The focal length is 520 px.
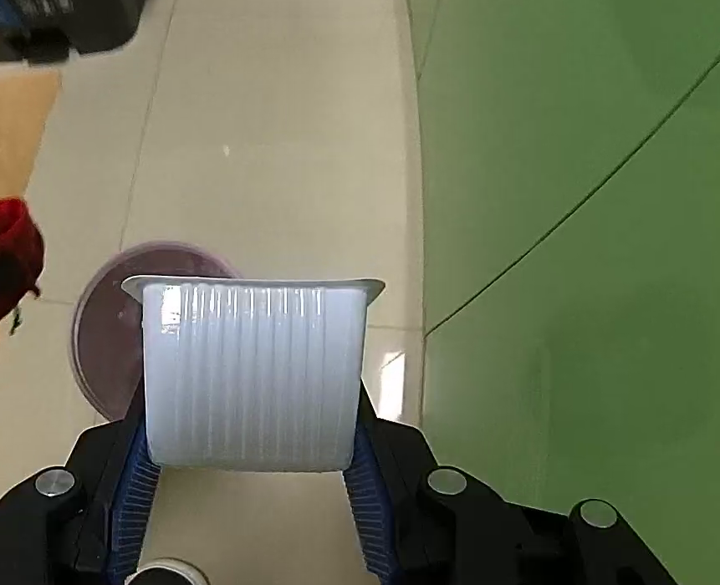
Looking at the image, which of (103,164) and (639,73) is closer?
(639,73)

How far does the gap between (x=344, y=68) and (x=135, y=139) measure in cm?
38.3

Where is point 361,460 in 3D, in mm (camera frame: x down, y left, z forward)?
(32, -1, 94)

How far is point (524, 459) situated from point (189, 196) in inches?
24.87

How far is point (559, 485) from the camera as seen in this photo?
0.26 metres

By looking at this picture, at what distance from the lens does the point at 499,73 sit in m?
0.39

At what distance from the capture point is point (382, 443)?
96mm

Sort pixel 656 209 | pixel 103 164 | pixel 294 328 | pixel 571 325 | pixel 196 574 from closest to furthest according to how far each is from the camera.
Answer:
pixel 294 328 < pixel 656 209 < pixel 571 325 < pixel 196 574 < pixel 103 164

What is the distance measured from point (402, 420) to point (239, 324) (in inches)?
25.28

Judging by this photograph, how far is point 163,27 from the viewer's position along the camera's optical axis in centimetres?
83.4

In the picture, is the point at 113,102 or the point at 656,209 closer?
the point at 656,209

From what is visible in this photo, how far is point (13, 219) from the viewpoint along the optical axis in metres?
0.20

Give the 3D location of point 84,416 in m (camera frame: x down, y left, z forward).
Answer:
(0.191, 0.396, 0.662)

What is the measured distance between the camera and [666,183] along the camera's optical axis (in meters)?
0.18

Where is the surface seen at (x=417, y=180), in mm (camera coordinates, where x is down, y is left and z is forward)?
(-174, -94, 793)

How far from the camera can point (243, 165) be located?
775 mm

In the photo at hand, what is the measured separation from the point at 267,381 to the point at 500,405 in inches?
12.70

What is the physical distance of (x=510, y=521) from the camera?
0.07m

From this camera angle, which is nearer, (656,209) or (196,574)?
(656,209)

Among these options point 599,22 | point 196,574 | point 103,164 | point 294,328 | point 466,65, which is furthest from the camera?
point 103,164

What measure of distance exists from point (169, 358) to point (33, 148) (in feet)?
2.94

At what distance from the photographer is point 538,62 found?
1.002 feet

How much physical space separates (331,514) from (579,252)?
1.768ft
